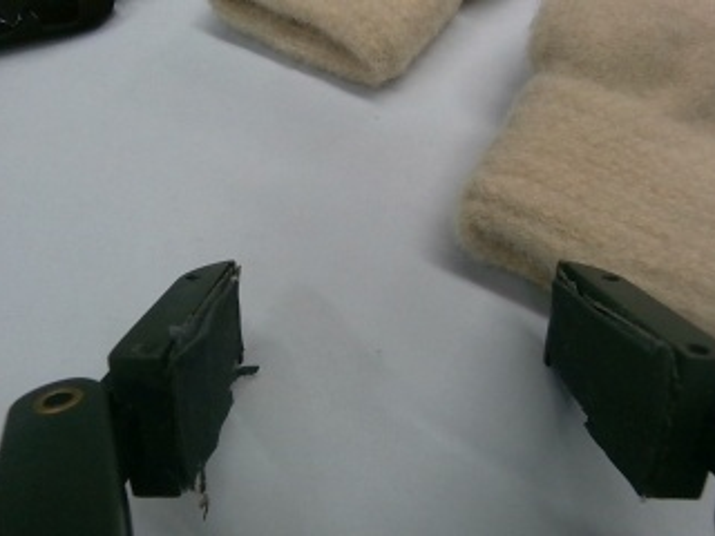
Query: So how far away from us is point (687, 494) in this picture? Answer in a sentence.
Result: Point (687, 494) lies at roughly 66 mm from the camera.
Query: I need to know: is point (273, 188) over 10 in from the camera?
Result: no
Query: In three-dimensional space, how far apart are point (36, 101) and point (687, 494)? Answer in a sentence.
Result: The real-world distance between point (36, 101) and point (687, 494) is approximately 183 mm.
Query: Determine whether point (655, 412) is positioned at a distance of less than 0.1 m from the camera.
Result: yes
